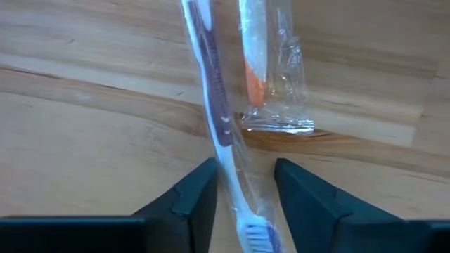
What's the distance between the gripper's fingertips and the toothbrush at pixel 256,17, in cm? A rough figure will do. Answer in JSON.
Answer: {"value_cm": 7}
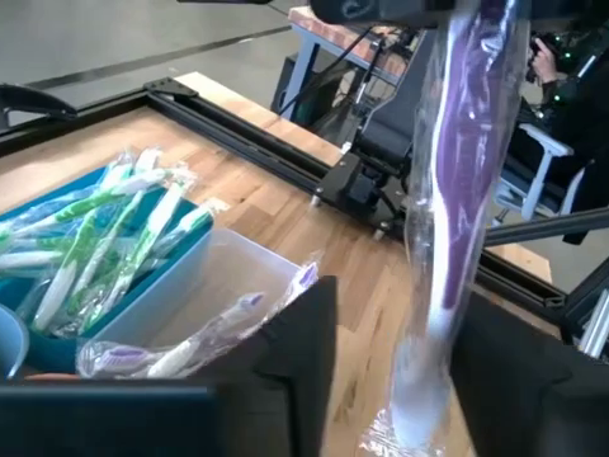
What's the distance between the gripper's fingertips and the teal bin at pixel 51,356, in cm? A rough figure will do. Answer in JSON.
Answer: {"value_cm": 27}
